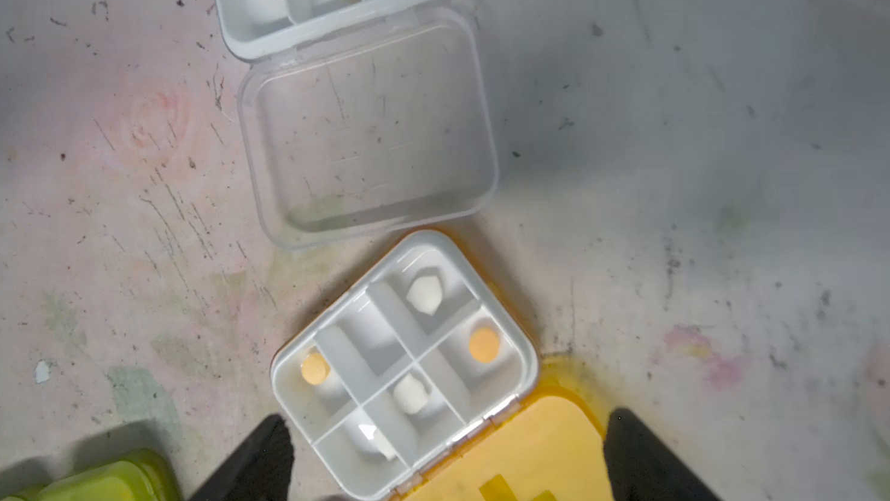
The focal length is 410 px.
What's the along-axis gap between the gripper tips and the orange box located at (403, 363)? 0.046 m
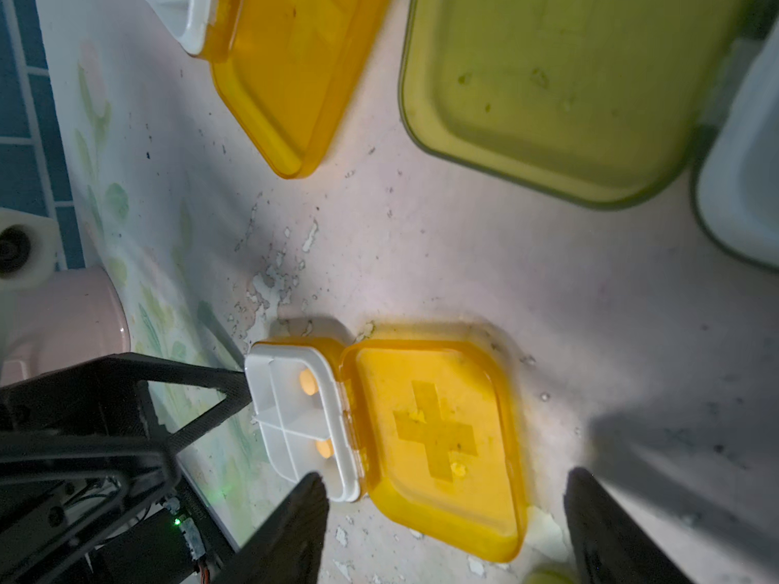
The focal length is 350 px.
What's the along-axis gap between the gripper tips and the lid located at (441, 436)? 0.030 m
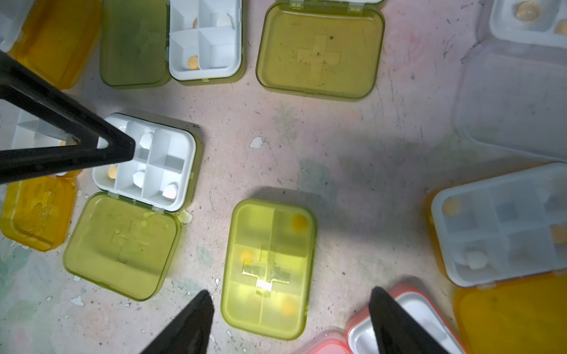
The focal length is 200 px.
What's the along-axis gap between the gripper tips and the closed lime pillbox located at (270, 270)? 0.047 m
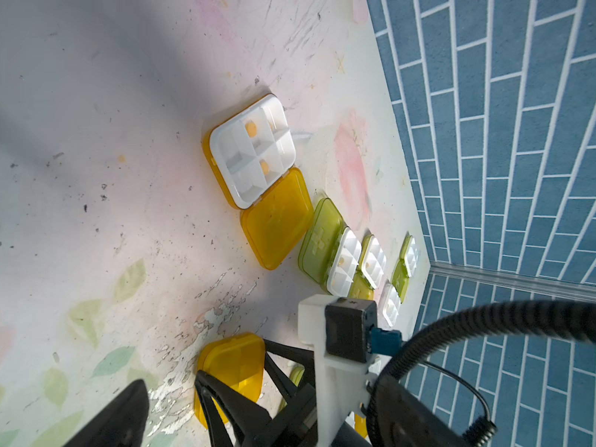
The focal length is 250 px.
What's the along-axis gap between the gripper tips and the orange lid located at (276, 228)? 0.191 m
